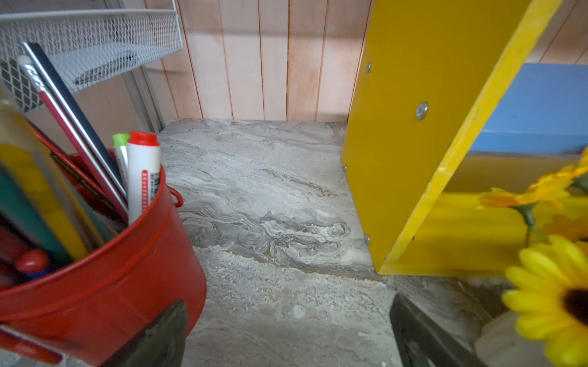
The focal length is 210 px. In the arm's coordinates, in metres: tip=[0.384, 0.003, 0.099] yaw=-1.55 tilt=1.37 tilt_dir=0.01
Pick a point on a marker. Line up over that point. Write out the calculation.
Marker: pixel (144, 149)
Spot straight below the gripper: (287, 363)
Offset right in the picture ≈ -0.078 m
Offset up in the picture ≈ 0.056 m
Picture right, in the arm's axes = (cos(yaw), sin(yaw)) = (cos(-1.55), sin(-1.55)) = (0.021, -1.000)
Picture up, in the arm's axes = (-sin(yaw), cos(yaw)) = (1.000, 0.021)
Move = offset right × picture right + offset up × picture up = -0.078 × (0.021, -1.000) + 0.056 × (1.000, 0.021) = (0.054, 0.079) m
Goal = tip + move = (0.384, 0.003) + (0.054, 0.079) = (0.438, 0.082) m
Length of the move = √(0.054² + 0.079²) = 0.096 m
Lined up before the move (within 0.02 m)? 0.096 ≥ 0.02, so no
